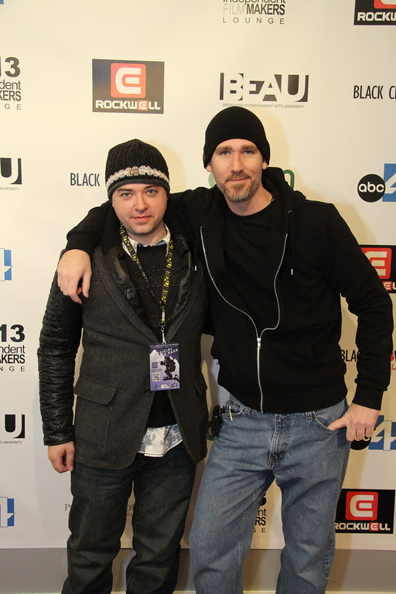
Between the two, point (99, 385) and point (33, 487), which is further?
point (33, 487)

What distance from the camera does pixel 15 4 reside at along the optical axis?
65.3 inches

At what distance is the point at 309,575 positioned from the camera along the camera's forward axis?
4.58 ft

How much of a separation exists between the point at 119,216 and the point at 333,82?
3.49ft

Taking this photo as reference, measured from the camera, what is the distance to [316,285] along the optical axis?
4.47ft

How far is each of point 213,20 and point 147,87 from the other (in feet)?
1.19

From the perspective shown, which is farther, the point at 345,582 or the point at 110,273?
the point at 345,582

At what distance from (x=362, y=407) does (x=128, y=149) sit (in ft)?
3.58

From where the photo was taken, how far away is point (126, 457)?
1.33 meters

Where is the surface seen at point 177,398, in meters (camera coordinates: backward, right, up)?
(-1.36, -0.06, -0.32)

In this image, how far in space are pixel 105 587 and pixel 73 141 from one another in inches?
65.2

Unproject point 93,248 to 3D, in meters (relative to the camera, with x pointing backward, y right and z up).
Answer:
(-1.38, -0.33, 0.16)

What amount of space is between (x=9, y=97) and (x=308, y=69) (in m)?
1.20

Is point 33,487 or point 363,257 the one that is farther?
point 33,487

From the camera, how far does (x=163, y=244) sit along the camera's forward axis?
1.41m

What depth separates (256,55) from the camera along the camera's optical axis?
1701mm

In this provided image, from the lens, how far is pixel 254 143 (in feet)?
4.42

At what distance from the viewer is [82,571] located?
1.39 m

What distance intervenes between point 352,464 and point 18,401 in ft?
4.89

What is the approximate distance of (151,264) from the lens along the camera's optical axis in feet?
4.54

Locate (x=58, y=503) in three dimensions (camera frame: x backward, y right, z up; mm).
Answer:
(-1890, -615, -909)
